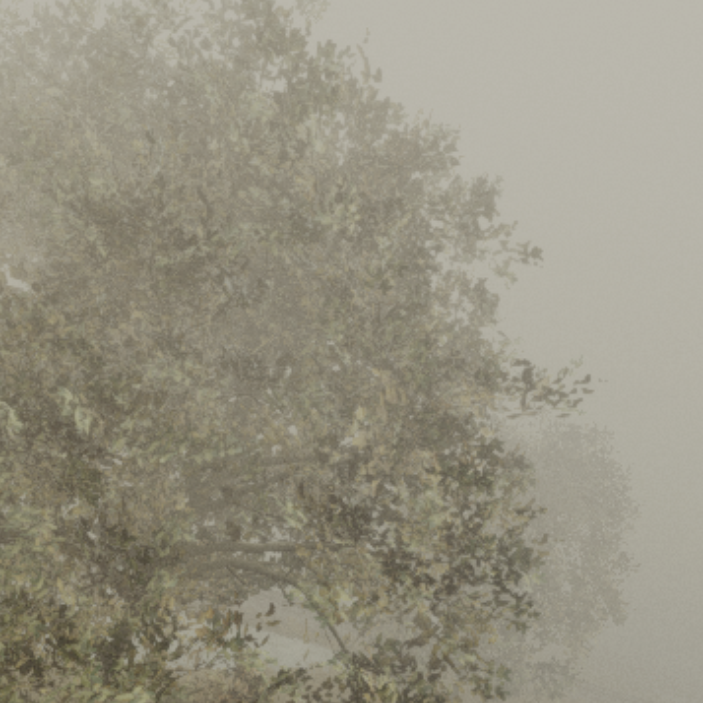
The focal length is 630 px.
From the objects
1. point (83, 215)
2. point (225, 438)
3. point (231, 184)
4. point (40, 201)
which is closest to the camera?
point (83, 215)

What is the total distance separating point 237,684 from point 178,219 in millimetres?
10259

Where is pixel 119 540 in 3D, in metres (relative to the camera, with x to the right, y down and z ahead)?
(-3.19, 2.57, 8.96)

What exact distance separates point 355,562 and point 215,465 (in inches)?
117

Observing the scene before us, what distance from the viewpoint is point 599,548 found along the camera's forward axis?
83.9ft

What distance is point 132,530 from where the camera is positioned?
36.4 ft

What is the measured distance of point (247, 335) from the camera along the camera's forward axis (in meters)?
12.6

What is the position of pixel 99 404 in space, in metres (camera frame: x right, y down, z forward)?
(-3.50, 0.71, 8.98)

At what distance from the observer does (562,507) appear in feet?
88.2

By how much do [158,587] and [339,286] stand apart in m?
5.37

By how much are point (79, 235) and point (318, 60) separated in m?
4.61

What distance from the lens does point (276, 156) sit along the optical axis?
8.49m

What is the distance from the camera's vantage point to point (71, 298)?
1024 cm

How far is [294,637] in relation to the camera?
32.4m

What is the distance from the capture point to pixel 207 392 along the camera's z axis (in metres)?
11.7

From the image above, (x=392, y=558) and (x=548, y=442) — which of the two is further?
(x=548, y=442)

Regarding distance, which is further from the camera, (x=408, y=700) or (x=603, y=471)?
(x=603, y=471)

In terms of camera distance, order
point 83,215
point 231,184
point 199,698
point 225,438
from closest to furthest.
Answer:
1. point 83,215
2. point 231,184
3. point 225,438
4. point 199,698

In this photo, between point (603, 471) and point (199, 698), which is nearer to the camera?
point (199, 698)

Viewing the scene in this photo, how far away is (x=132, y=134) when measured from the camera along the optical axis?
11699 mm

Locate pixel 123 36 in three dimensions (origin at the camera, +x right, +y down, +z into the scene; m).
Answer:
(-4.26, -5.94, 11.73)

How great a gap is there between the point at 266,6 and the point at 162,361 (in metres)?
6.21
